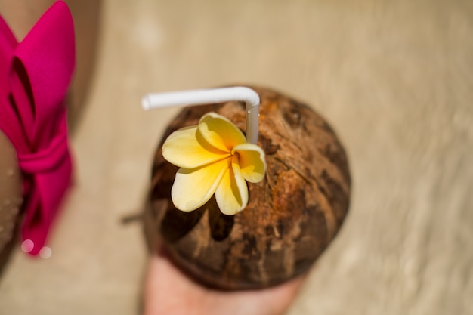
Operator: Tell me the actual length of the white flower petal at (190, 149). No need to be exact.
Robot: 4 centimetres
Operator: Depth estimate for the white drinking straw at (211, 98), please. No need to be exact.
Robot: 42 centimetres
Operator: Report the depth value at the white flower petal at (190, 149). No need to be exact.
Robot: 44 centimetres
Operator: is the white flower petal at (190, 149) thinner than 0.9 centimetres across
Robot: No
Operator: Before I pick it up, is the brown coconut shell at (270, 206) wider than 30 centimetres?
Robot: No
